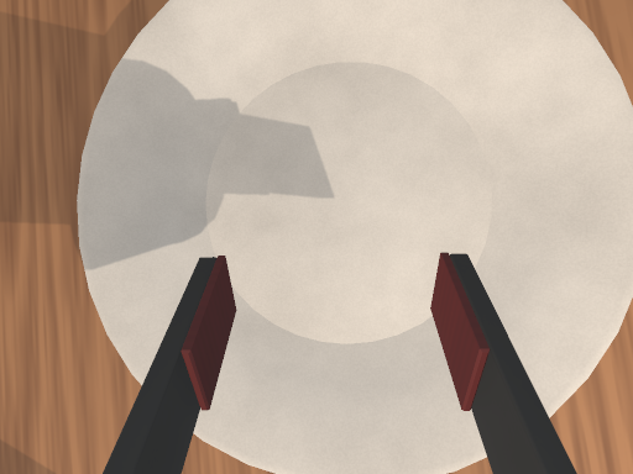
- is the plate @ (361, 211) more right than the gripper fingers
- yes
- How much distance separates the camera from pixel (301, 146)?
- 0.170 meters
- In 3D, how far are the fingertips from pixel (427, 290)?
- 0.065 meters
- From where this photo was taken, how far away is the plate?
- 0.164 meters
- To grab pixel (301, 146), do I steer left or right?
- left
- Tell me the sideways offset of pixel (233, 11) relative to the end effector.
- 0.042 meters left
